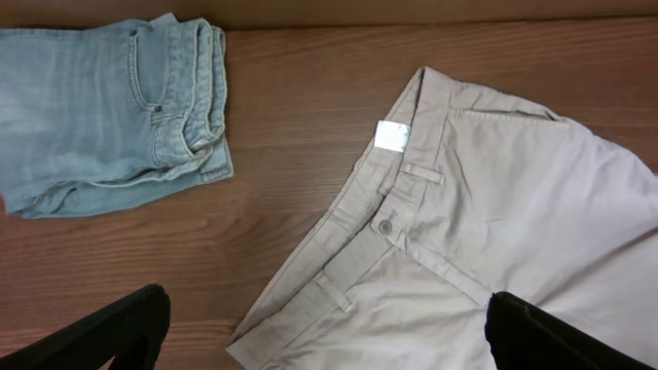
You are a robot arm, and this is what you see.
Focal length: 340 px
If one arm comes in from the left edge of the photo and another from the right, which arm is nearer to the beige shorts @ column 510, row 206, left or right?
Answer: right
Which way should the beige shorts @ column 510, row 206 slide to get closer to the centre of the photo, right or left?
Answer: left
